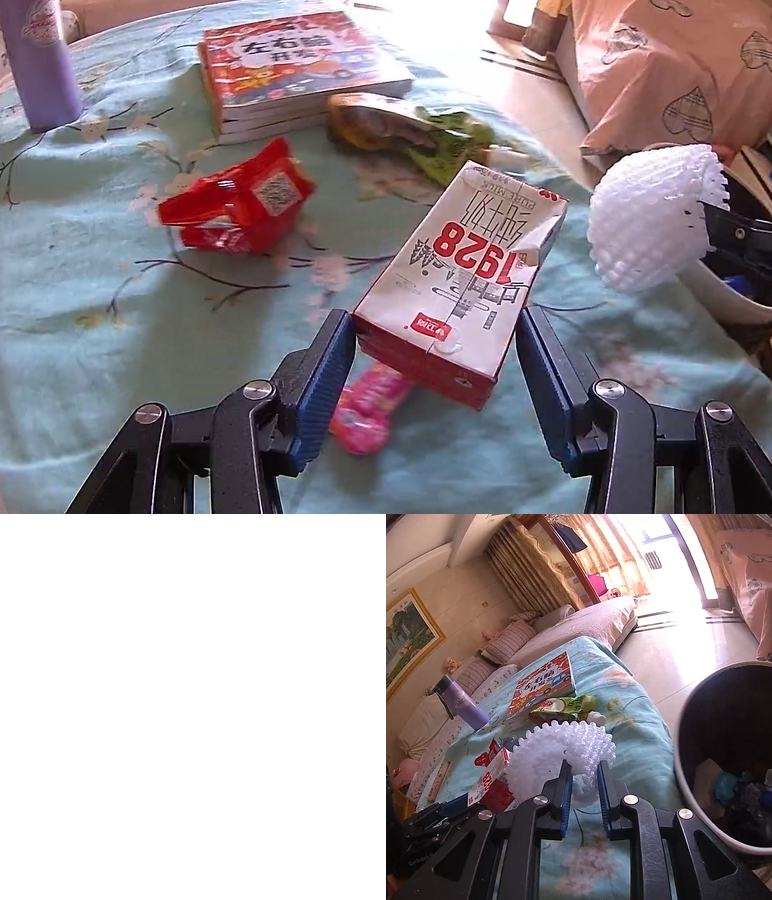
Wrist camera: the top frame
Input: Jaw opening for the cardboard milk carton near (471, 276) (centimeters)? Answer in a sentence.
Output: The real-world width of the cardboard milk carton near (471, 276) is close to 4.4 centimeters.
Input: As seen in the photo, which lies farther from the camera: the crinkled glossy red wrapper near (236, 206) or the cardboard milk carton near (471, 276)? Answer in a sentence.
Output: Between the crinkled glossy red wrapper near (236, 206) and the cardboard milk carton near (471, 276), the one lying at greater depth is the crinkled glossy red wrapper.
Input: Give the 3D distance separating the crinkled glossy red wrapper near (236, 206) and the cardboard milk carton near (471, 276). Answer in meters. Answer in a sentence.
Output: A straight line from the crinkled glossy red wrapper near (236, 206) to the cardboard milk carton near (471, 276) would be 0.110 meters long.
